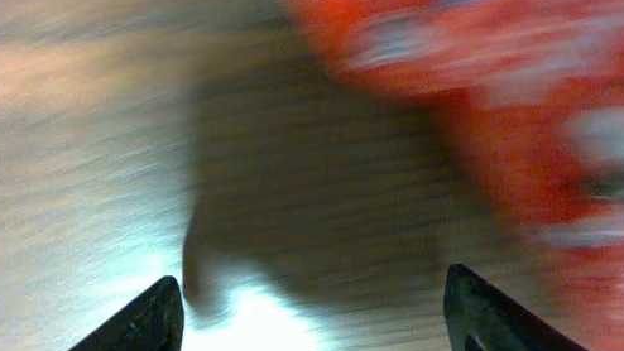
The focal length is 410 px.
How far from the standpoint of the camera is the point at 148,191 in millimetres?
99

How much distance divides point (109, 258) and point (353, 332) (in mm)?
65

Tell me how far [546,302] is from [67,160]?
0.125 metres

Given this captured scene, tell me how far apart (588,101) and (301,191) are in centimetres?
7.3

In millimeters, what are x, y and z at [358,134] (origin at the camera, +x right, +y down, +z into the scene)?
(11, -10, 99)

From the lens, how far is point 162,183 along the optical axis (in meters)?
0.099

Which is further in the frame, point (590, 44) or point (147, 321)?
point (590, 44)

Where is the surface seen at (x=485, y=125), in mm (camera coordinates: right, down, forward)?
(42, -12, 99)

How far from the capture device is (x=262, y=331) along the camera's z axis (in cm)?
10.7

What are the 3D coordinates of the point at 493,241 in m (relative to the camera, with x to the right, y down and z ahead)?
(0.046, 0.017, 0.105)

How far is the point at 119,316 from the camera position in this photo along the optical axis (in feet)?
0.245

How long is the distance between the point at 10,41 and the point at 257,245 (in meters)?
0.075

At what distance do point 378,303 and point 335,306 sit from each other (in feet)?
0.036

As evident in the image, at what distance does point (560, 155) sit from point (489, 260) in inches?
1.23

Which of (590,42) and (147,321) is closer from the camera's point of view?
(147,321)

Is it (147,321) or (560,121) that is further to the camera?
(560,121)

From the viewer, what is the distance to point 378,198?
4.00 inches

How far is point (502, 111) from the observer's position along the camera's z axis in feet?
0.324

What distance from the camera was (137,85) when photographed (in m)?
0.094

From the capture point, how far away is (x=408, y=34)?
9.5 centimetres

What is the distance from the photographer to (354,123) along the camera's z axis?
0.322ft
